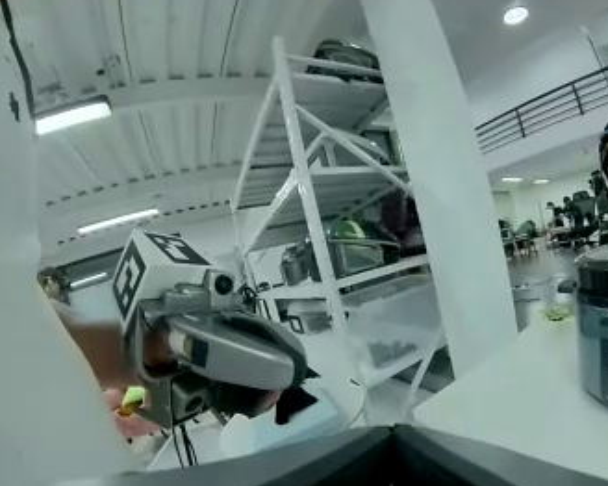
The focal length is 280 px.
the spot at 262,394 distance from viewpoint (cm): 21.7
the spot at 499,243 distance from viewpoint (cm): 97.8
distance from the spot at 167,423 to the spot at 430,284 (cm): 117.2
the spot at 267,110 z-depth (cm): 131.0
true distance the spot at 429,56 to the spot at 262,394 (cm): 136.7
